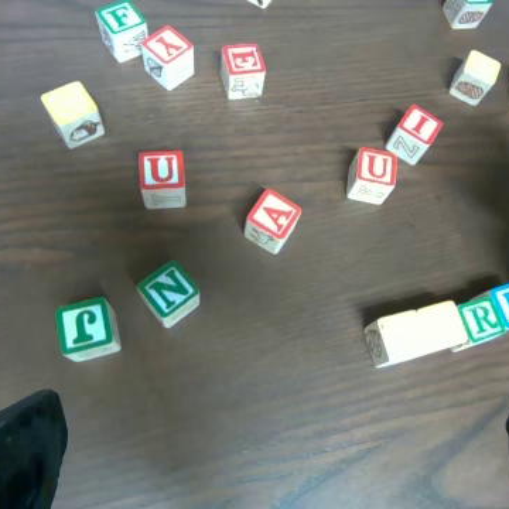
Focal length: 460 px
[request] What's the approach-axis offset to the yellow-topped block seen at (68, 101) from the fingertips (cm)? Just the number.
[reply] 26.8
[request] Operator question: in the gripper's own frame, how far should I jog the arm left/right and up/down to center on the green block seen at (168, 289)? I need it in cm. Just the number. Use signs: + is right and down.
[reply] (-7.1, 7.4)
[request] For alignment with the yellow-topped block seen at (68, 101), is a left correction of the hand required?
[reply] Yes
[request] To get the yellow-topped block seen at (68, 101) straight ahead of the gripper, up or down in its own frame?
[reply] up
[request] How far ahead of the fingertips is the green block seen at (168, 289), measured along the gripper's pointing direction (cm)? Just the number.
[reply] 18.0
